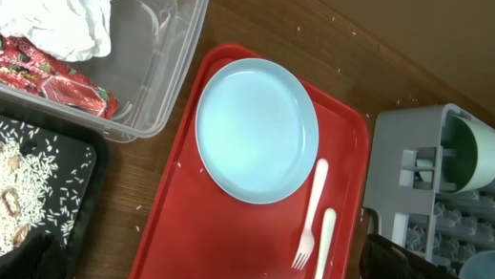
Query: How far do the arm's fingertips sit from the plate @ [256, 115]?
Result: 0.327 metres
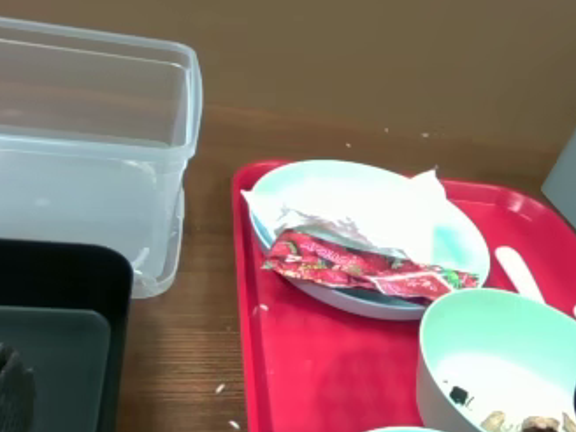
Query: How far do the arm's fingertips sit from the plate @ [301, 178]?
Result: 0.387 metres
